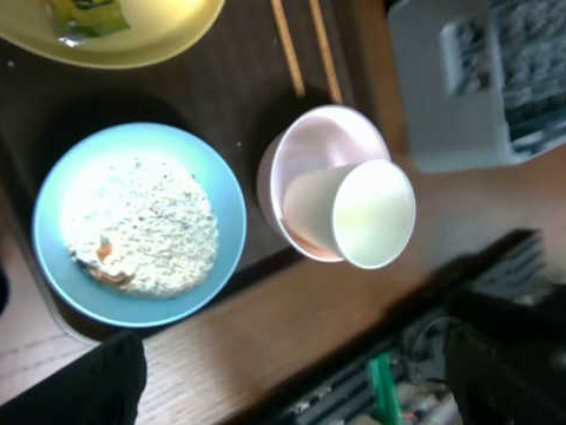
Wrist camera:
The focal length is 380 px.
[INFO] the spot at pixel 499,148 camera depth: 32.9 centimetres.
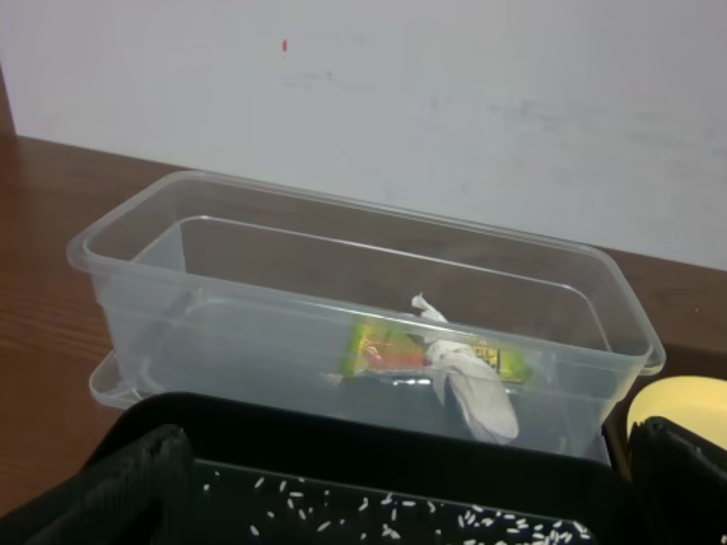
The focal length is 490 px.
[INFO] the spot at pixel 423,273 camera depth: 36.8 centimetres.
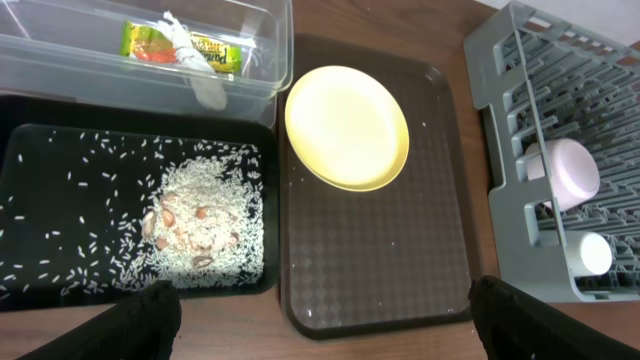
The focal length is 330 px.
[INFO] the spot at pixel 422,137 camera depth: 51.0 centimetres.
